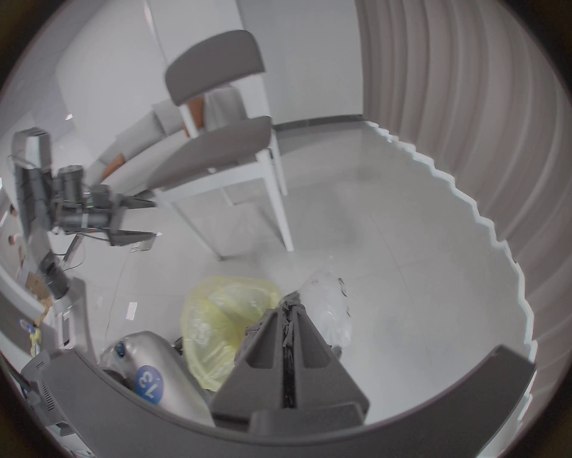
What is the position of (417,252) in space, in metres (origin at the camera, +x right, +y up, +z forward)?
(0.577, -0.099, 0.537)

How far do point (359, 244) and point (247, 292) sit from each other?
1.694ft

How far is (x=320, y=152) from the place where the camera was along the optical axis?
1.327m

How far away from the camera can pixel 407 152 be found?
3.700ft

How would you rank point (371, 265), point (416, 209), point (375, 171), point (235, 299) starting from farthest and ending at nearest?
point (375, 171)
point (416, 209)
point (371, 265)
point (235, 299)

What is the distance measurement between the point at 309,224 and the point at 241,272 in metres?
0.395

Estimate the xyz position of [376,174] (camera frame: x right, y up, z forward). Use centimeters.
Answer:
(64.2, 39.0, 95.6)

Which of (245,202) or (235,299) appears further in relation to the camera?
(245,202)

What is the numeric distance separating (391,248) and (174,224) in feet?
4.528

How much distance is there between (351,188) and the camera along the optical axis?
89.9cm

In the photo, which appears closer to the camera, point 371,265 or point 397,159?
point 371,265

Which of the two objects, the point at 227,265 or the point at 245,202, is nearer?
the point at 227,265

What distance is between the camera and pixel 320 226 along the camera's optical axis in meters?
0.745

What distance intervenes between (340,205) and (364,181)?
12.16 inches

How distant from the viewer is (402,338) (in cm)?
35.9

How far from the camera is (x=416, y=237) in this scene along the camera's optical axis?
58.2cm

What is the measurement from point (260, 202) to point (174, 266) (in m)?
0.646

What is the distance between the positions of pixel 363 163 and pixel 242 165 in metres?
1.085

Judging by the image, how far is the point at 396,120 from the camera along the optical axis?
45.17 inches

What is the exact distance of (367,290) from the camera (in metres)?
0.503

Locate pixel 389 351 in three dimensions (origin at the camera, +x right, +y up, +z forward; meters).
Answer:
(0.331, -0.383, 0.349)

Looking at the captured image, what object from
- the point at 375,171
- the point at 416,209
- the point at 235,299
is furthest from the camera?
the point at 375,171

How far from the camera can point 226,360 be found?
254mm
